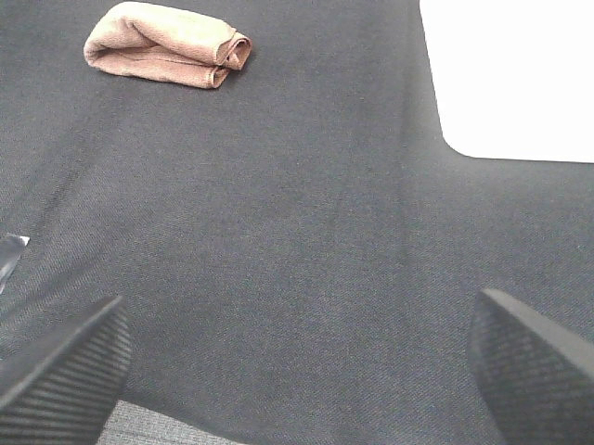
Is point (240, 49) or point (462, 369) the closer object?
point (462, 369)

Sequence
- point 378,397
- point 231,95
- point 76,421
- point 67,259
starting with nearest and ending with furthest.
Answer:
1. point 76,421
2. point 378,397
3. point 67,259
4. point 231,95

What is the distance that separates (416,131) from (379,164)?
0.062 metres

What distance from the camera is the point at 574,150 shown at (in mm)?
446

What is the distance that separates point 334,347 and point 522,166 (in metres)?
0.256

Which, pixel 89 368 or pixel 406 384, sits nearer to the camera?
pixel 89 368

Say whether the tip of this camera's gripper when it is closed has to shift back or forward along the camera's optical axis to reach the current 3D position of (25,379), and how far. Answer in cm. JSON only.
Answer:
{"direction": "back", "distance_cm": 4.1}

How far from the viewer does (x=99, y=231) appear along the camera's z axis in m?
0.407

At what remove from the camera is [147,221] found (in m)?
0.414

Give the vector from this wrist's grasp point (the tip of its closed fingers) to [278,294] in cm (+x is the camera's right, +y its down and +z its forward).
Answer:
(-1.5, 3.9, 25.0)

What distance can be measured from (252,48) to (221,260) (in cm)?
29.8

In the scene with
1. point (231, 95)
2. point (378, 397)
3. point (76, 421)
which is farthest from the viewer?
point (231, 95)

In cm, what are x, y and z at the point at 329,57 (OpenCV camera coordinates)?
(3.9, -17.8, 55.5)

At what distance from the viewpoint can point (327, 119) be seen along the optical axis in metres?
0.492

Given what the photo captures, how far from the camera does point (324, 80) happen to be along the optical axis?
531mm

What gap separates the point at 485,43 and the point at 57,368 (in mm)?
575

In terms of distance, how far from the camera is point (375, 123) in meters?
0.487

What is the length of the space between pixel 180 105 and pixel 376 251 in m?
0.269

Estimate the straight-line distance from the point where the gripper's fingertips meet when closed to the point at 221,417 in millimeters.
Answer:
231

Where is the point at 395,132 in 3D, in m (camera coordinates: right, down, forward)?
(0.102, -0.077, 0.479)

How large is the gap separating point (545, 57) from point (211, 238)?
423mm

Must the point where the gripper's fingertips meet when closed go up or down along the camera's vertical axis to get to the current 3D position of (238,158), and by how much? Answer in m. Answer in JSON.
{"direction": "up", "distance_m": 0.079}

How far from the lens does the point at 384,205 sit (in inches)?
16.61

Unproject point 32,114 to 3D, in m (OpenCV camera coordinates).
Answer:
(-0.280, -0.098, 0.496)

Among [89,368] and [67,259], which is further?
[67,259]

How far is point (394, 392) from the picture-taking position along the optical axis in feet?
1.064

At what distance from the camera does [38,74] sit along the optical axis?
1.755 ft
